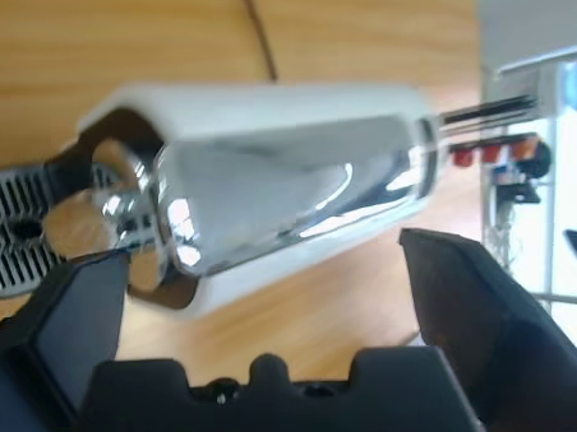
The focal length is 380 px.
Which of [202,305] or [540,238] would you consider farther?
[540,238]

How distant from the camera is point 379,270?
61.6 cm

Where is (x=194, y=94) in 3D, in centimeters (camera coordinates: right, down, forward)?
(-3.7, -4.8, 15.6)

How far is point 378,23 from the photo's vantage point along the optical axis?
59.3 cm

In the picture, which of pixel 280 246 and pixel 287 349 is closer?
pixel 280 246

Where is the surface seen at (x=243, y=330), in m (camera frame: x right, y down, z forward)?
(-0.052, 0.131, 0.420)

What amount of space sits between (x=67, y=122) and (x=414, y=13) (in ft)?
1.892

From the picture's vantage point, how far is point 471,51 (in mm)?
825

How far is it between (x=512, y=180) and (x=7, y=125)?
173.9 centimetres

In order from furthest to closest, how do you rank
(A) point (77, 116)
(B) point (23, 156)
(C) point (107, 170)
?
1. (A) point (77, 116)
2. (B) point (23, 156)
3. (C) point (107, 170)

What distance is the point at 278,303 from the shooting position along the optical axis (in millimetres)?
460

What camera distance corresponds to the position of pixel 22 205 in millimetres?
252

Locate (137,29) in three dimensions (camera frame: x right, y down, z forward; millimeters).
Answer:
(-130, -158, 340)

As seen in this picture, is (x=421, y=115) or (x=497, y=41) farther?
(x=497, y=41)

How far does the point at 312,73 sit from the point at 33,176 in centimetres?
34.6

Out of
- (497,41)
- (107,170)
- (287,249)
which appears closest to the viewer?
(107,170)

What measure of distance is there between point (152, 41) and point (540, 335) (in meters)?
0.369

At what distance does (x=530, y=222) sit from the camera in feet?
5.717

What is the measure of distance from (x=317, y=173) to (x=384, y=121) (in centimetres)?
6.3

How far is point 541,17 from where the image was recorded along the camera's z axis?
1517 mm

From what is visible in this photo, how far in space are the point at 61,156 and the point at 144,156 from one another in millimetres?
144

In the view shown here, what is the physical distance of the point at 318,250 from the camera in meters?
0.195

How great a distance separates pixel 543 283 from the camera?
1.788 meters
